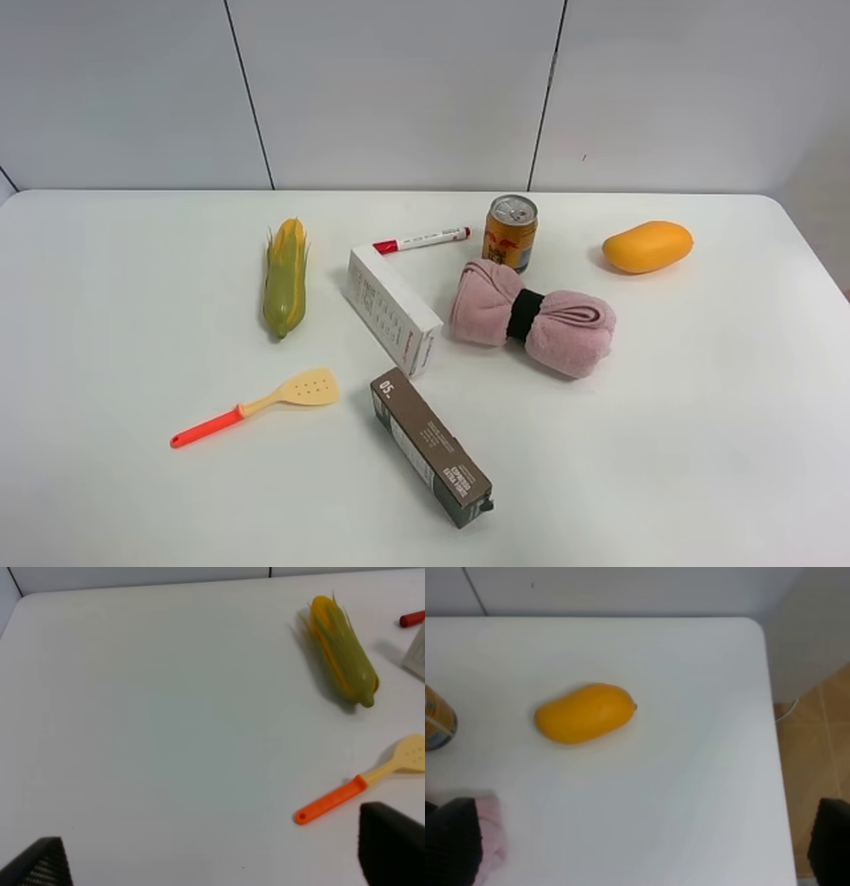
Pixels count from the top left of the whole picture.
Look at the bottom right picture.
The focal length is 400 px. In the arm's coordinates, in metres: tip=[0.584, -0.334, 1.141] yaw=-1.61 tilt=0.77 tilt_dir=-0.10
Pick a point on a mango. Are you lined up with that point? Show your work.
Mango: at (584, 711)
Going straight down, the gripper lands at: (611, 872)
Error right in the image ≈ -0.036 m
Error up in the image ≈ 0.176 m
Image right, in the arm's axes = (cos(yaw), sin(yaw)) = (cos(-1.61), sin(-1.61)) = (-0.039, -0.999)
Image up, in the arm's axes = (-sin(yaw), cos(yaw)) = (0.999, -0.039)
Move = error right * image right + error up * image up = -0.036 * (-0.039, -0.999) + 0.176 * (0.999, -0.039) = (0.177, 0.029) m
New position = tip + move = (0.584, -0.334) + (0.177, 0.029) = (0.761, -0.305) m
Distance to move = sqrt(0.177^2 + 0.029^2) = 0.179 m
Lined up (within 0.02 m)? 0.179 >= 0.02, so no
